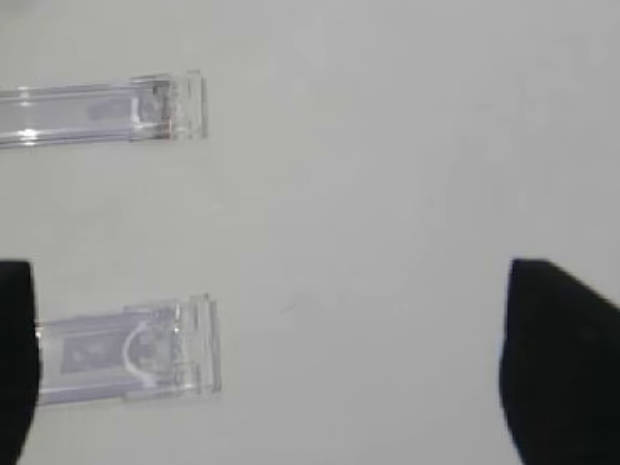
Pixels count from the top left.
Give the depth of the spot at <138, 447> relative to the camera. Give it in inches. Number only.
12.5

What is the distance between the spot at <120, 366> and the spot at <299, 130>, measured point to point? Give it in inches. Number only.
5.6

What's the distance from my viewpoint to the spot at <135, 336>? Give it in inches. Number only.
13.3

How far does the camera sit from the spot at <140, 274>? Give it in inches. Number only.
13.9

